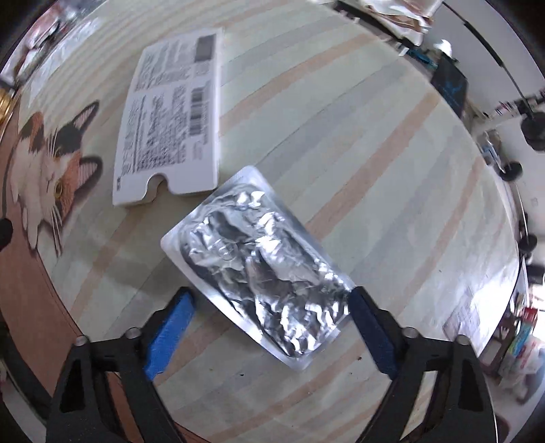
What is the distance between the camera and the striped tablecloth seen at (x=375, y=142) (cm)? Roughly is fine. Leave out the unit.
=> 12
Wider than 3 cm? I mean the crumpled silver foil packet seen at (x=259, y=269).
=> yes
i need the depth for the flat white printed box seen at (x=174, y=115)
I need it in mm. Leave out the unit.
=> 109
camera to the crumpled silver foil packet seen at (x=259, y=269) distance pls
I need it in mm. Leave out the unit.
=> 110
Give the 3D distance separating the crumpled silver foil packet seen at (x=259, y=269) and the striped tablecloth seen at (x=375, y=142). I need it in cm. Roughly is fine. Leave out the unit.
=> 11
